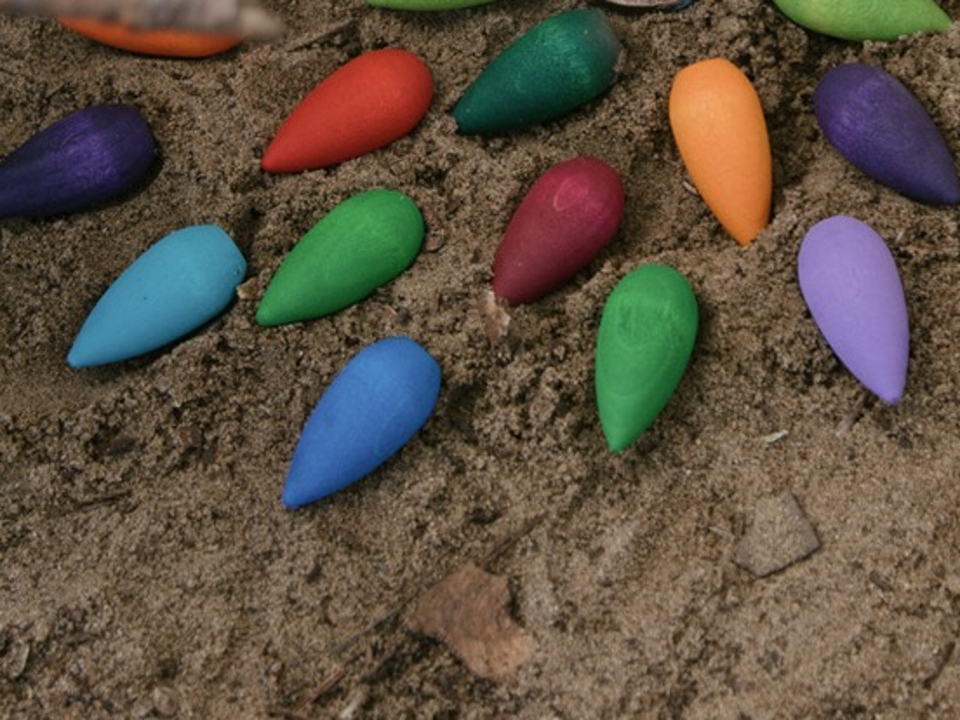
What would a ruler say the green wooden cone @ 642,348 is, lengthwise?
[A] 2.9 centimetres [B] 4.1 centimetres [C] 2.1 centimetres
[B] 4.1 centimetres

Give your best guess for how wide the green wooden cone @ 642,348 is. I need it in cm.
1.9 centimetres.

